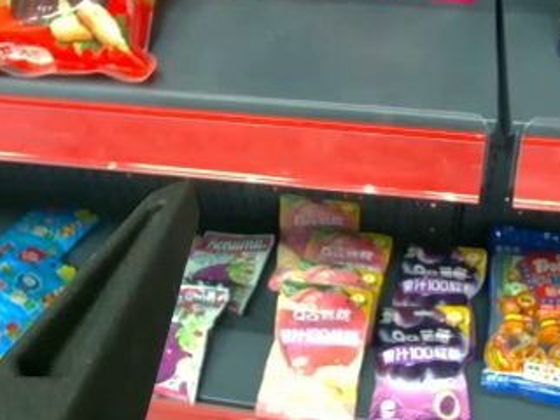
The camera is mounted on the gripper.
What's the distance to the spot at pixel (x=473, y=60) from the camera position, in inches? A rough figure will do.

Somewhere near 15 in.

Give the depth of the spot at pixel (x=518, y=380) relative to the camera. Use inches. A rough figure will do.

That's 23 in.

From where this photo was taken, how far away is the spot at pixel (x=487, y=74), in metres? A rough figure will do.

Looks like 0.35 m.

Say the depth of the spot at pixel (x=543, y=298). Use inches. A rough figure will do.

Its depth is about 26 in.

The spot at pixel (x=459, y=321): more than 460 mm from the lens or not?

Yep.

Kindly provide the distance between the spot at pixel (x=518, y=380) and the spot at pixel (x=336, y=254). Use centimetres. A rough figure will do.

That's roughly 27 cm.

